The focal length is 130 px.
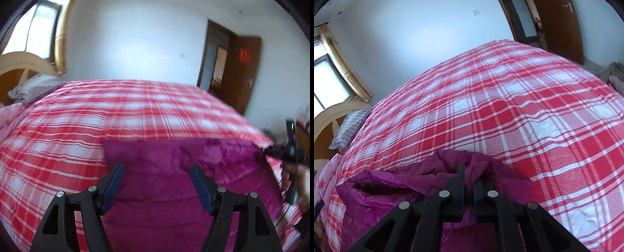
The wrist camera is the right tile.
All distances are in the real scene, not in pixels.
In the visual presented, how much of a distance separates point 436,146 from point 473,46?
203.1 centimetres

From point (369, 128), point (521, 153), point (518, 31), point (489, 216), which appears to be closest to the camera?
point (489, 216)

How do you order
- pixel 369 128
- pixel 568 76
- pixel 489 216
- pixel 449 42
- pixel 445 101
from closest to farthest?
pixel 489 216
pixel 568 76
pixel 445 101
pixel 369 128
pixel 449 42

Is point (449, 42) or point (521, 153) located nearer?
point (521, 153)

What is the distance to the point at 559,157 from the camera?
0.511ft

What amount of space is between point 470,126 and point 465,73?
368 millimetres

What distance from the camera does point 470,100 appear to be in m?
0.374

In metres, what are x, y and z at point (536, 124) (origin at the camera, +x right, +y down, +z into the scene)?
(0.125, -0.005, 0.219)

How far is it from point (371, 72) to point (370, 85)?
313mm

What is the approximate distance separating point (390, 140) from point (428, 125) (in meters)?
0.197

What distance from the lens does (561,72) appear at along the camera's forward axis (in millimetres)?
303

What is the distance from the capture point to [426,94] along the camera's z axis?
1.912ft

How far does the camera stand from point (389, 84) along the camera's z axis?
2024 millimetres

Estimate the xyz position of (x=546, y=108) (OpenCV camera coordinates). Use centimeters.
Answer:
(16.0, -3.9, 23.4)

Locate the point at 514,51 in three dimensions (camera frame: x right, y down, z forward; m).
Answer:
(0.236, -0.397, 0.572)

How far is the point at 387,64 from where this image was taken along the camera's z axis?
5.822ft

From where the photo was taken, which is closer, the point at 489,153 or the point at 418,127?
the point at 489,153

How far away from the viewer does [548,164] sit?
0.529 feet

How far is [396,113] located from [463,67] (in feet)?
1.456

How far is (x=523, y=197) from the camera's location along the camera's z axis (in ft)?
0.436

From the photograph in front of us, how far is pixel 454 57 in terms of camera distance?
104.9 centimetres

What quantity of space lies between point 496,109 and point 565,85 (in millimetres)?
205

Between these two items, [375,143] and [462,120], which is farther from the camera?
[375,143]
